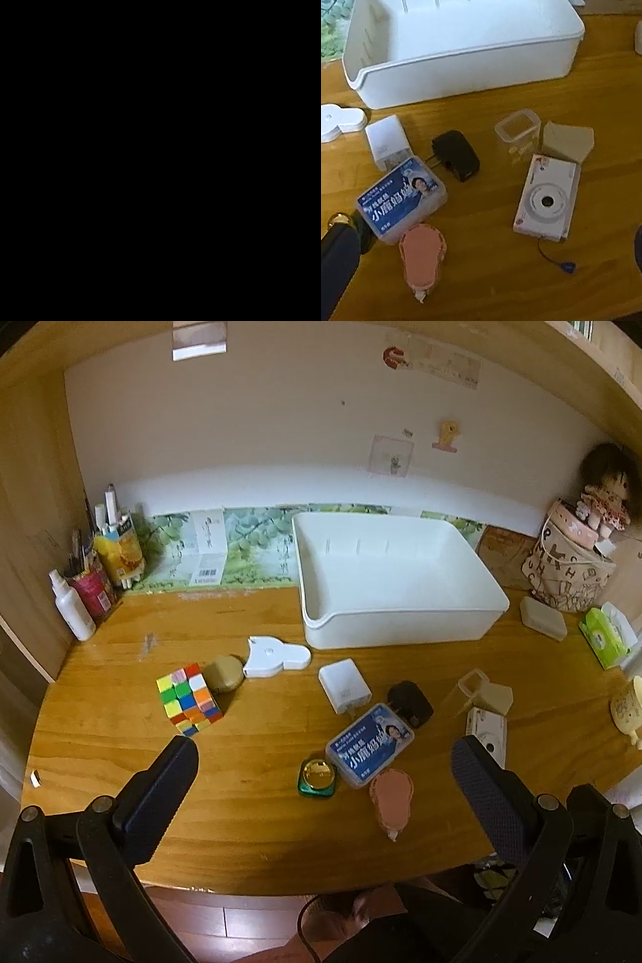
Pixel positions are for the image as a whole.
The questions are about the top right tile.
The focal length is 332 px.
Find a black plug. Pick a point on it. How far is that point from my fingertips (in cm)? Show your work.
Where the fingertips would meet: at (501, 221), depth ≈ 12.9 cm
Black plug: at (457, 156), depth ≈ 36.8 cm
Forward = object depth − fingertip depth = 36.8 − 12.9 = 23.9 cm
Right of the fingertips ≈ -4.7 cm
Down from the fingertips ≈ -0.7 cm
Straight-line distance = √(forward² + right² + down²) = √(23.9² + (-4.7)² + (-0.7)²) = 24.4 cm
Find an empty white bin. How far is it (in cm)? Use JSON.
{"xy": [462, 30], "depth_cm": 53.1}
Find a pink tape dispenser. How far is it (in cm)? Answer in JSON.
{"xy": [423, 260], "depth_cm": 30.6}
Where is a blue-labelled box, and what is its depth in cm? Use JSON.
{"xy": [402, 199], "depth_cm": 32.5}
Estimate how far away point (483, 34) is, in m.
0.522
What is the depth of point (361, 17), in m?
0.474
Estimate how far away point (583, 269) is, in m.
0.311
